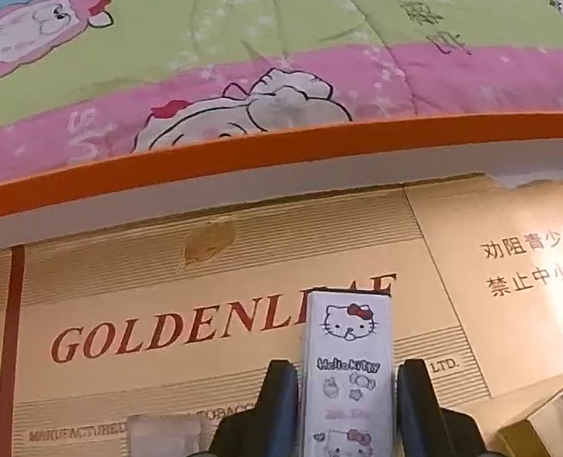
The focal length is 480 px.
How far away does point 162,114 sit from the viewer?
202 millimetres

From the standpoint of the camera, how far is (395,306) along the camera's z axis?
0.15 m

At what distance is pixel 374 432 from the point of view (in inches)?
4.33

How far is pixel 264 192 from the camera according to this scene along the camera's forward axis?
0.17 meters

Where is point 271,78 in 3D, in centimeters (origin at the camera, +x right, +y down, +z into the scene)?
(-0.6, -6.9, 21.5)

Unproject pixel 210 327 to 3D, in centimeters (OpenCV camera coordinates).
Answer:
(-2.2, 3.0, 14.3)

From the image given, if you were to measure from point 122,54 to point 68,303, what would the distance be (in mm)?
145

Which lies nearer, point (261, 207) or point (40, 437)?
point (40, 437)

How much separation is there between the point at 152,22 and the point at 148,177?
14.9cm

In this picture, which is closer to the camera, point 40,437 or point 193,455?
point 193,455

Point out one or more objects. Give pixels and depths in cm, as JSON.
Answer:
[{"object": "shallow orange-rimmed tray", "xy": [372, 131], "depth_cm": 15.3}, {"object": "white Hello Kitty box", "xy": [347, 422], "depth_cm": 11.2}]

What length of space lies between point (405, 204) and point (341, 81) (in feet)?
0.25

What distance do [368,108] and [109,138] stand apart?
0.11m

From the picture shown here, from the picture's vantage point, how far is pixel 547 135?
16.4cm

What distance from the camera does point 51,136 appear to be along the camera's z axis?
0.657ft

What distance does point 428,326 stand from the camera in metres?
0.14

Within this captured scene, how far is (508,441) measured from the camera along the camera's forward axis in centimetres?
11.4

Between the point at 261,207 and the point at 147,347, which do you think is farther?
the point at 261,207
